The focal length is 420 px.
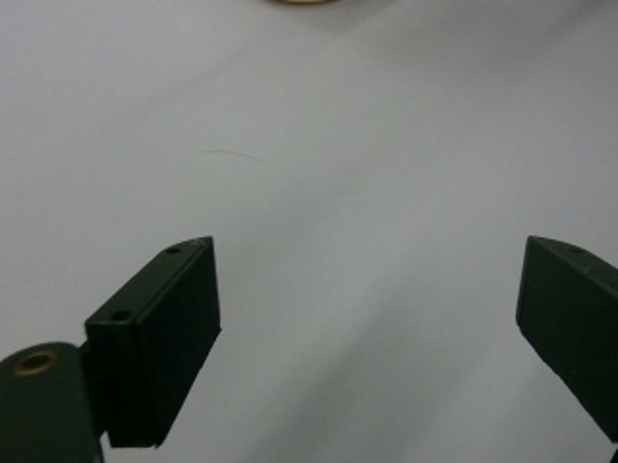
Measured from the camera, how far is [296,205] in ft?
0.66

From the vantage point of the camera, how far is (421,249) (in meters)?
0.18

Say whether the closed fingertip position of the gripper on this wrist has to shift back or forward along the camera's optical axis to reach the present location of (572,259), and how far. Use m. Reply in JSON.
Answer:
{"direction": "back", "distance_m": 0.028}

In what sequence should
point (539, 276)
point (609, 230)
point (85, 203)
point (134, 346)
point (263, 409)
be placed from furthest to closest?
point (85, 203) > point (609, 230) > point (263, 409) > point (539, 276) > point (134, 346)

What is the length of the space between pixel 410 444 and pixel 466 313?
0.182 feet

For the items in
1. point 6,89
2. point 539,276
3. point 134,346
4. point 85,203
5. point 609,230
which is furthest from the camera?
point 6,89

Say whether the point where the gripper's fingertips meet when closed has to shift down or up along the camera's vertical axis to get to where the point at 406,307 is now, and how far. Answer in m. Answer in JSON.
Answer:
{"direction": "down", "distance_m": 0.024}

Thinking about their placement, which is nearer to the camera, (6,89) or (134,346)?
(134,346)

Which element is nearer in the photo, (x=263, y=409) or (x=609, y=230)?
(x=263, y=409)

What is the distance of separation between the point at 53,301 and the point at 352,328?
12.5 cm

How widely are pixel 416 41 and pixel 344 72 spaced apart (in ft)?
0.19

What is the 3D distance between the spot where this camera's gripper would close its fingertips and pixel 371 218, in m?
0.08

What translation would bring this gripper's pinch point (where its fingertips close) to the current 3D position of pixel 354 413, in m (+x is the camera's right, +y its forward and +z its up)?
(-0.001, 0.035, -0.057)

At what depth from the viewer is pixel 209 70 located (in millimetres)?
266

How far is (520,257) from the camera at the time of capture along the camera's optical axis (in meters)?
0.18

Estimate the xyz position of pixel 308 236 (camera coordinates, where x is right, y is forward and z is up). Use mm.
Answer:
(0, 191, -2)

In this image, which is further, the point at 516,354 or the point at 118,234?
the point at 118,234

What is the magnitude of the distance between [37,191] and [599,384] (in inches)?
9.49

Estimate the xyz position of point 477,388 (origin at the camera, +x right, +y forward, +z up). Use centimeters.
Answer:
(6.2, 14.9, -5.8)

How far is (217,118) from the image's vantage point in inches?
9.44

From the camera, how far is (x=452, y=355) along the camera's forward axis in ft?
0.52

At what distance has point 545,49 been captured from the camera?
262mm

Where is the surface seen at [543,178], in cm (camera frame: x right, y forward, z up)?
(11.8, 20.3, 2.7)

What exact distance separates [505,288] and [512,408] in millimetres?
48

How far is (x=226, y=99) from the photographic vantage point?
249 mm

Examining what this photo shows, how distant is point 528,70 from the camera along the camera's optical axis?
251 mm
